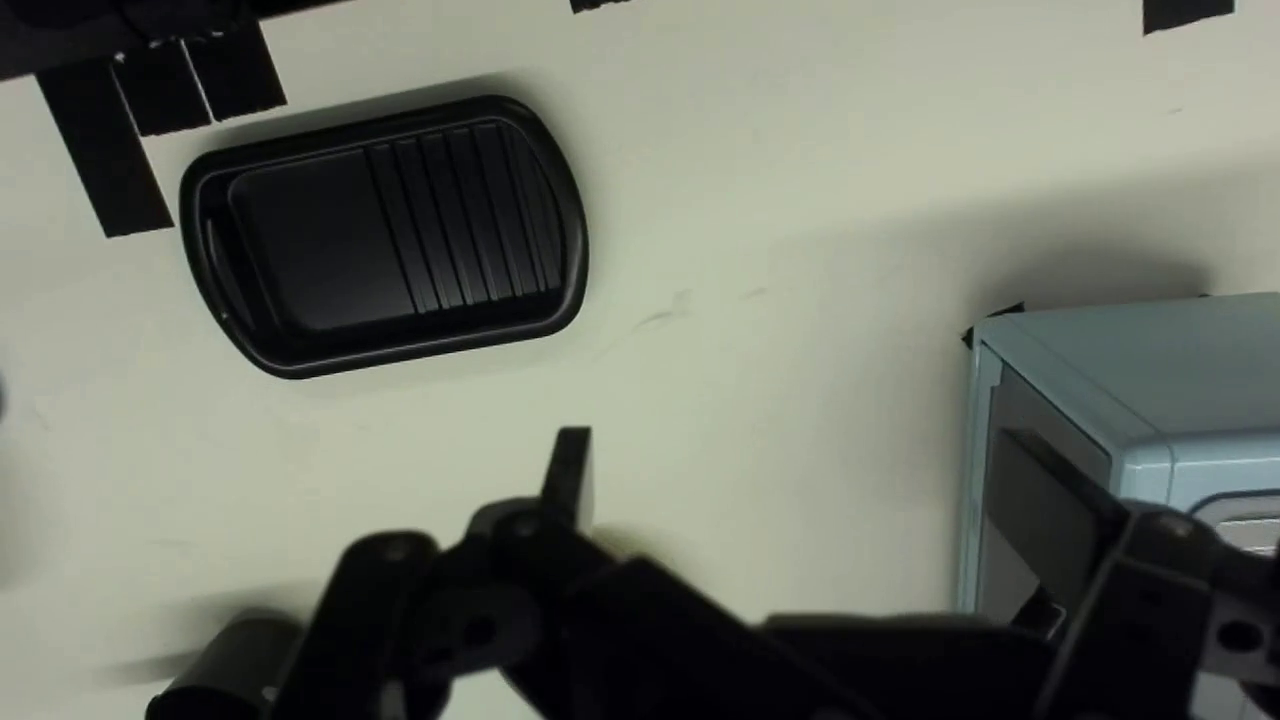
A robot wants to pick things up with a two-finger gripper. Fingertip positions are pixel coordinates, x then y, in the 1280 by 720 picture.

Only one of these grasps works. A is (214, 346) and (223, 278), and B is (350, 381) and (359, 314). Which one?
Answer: B

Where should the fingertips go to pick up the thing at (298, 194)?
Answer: [[288, 120], [348, 254]]

